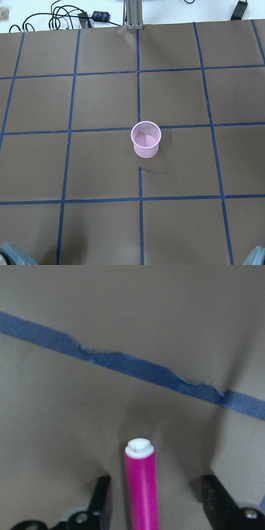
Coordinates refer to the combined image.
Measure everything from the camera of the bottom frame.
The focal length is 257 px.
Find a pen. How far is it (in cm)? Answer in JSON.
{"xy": [142, 491], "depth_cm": 13.6}
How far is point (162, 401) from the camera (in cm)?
13.7
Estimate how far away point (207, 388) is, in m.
0.135
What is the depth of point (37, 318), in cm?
12.7
